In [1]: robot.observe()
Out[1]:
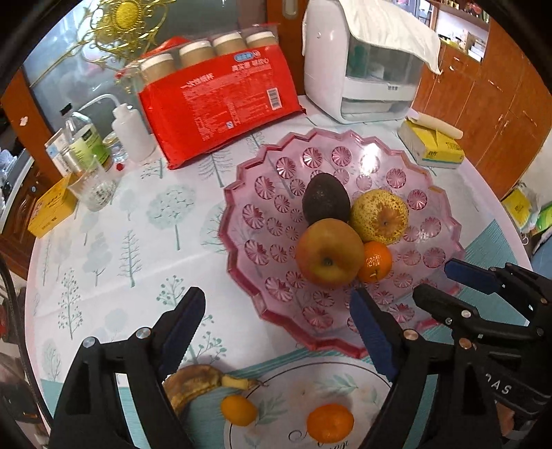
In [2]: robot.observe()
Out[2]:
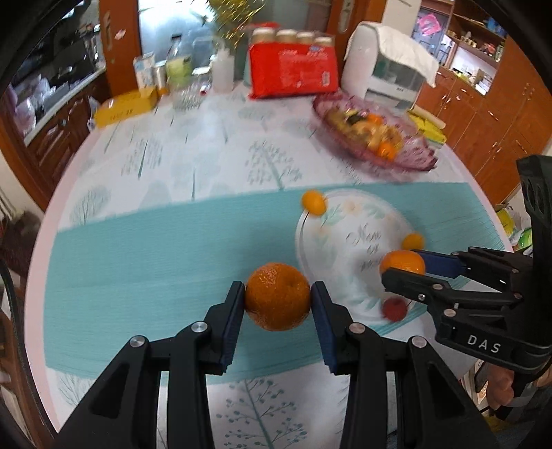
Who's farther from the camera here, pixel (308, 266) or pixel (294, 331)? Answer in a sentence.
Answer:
The more distant is pixel (308, 266).
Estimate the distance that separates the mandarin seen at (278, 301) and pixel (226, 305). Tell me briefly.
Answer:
Straight line: 2.6cm.
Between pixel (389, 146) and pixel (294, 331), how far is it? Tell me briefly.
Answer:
Estimated: 35.8cm.
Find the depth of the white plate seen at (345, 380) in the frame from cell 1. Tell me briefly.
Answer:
Roughly 17.6cm.
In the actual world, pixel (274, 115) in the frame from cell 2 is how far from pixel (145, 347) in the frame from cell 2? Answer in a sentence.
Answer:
I'd say 48.0cm.
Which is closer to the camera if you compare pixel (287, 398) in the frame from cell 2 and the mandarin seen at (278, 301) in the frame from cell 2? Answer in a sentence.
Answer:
The closer one is the mandarin seen at (278, 301) in the frame from cell 2.
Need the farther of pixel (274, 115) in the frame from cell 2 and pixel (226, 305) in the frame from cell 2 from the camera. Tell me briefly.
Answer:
Farther: pixel (274, 115) in the frame from cell 2
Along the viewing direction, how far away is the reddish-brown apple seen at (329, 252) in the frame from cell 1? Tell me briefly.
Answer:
Around 17.7cm.
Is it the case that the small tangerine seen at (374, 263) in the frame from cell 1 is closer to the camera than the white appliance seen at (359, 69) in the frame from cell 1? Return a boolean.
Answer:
True
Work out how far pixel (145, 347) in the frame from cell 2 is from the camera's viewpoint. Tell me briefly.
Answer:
About 6.0cm.
